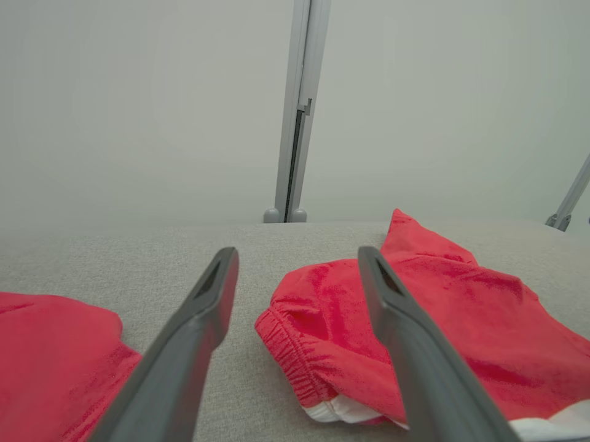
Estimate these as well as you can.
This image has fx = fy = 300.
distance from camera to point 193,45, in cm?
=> 55.6 cm.
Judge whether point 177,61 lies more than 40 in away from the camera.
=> Nope.
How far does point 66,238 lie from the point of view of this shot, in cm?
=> 33.7 cm.
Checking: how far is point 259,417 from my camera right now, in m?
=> 0.174 m.
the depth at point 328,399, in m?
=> 0.157 m.
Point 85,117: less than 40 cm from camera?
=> Nope.
